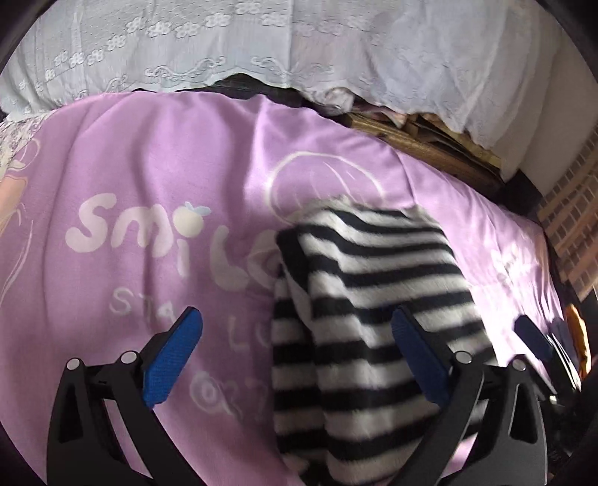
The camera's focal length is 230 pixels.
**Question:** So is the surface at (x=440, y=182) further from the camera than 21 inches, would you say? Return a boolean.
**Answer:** false

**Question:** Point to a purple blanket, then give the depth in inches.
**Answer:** (x=150, y=168), 7.5 inches

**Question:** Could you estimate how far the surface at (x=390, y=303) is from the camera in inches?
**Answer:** 5.7 inches

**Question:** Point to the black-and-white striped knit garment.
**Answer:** (x=374, y=299)

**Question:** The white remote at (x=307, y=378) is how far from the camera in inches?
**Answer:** I can't see the white remote here.

